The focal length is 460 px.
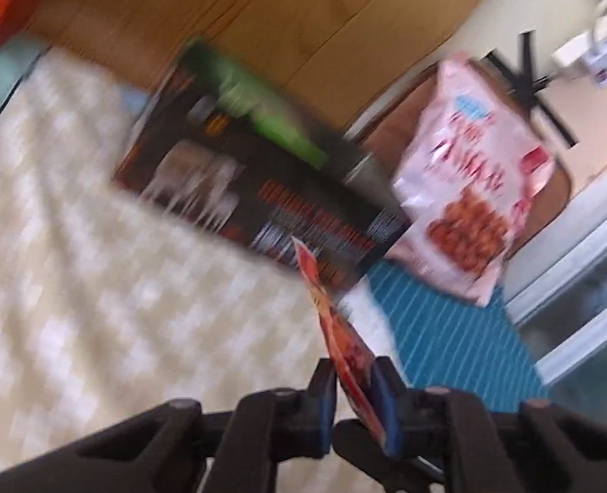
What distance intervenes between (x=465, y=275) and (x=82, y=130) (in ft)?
1.313

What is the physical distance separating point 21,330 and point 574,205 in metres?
0.748

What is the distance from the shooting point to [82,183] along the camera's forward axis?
0.804 ft

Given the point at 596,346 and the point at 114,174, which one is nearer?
the point at 114,174

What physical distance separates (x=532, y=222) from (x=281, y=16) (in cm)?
49.2

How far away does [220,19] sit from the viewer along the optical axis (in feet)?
1.278

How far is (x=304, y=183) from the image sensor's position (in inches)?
11.37

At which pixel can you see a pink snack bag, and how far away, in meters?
(467, 204), 0.448 meters

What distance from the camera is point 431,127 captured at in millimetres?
450

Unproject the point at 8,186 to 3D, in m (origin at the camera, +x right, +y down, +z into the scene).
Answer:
(-0.155, -0.032, 0.202)

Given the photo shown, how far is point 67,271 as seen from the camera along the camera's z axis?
195 millimetres

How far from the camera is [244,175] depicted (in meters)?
0.278

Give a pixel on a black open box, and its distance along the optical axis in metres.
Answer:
(251, 185), 0.282 metres

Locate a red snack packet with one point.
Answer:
[341, 333]

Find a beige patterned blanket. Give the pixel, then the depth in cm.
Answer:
[42,284], 18.0 cm

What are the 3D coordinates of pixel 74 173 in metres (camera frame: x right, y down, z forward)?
(-0.136, -0.043, 0.245)

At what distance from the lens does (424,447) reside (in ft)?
0.296

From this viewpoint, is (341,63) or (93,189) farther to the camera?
(341,63)

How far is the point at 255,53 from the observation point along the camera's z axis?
42.3 centimetres

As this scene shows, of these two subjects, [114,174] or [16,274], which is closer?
[16,274]

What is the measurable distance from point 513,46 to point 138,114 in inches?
16.19
